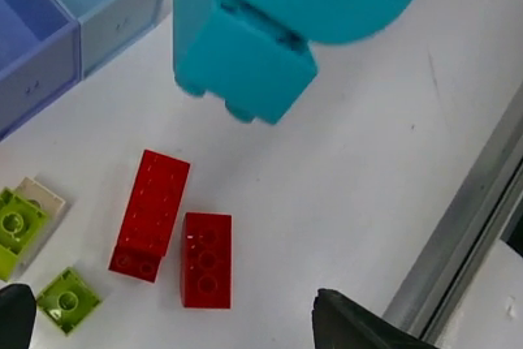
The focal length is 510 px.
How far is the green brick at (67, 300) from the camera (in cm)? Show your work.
True span ≈ 3.1 cm
Edges: (50, 318), (85, 283)
Span in pixels = √((85 - 50)² + (318 - 283)²) = 49 px
Distance from the camera = focal length · true span / span in pixels = 510 · 3.1 / 49 = 32.3 cm
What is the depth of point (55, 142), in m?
0.355
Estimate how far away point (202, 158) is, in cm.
37.3
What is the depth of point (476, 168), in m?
0.419
